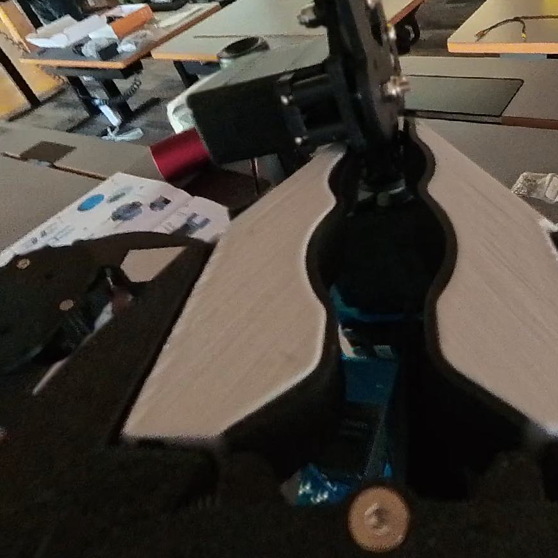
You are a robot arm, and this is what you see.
The scene depth at the printed sheet near [121, 213] is 28.8 in.
The straight-line distance between the printed sheet near [121, 213] and the surface at [257, 450] is 27.4 in.
The scene depth at the surface at [257, 450] is 2.9 in.
The scene depth at the surface at [5, 414] is 9.4 in.
The depth of the surface at [412, 490] is 8.5 in.
The offset in depth of the surface at [140, 46] relative to the surface at [220, 371] is 106.4 in.
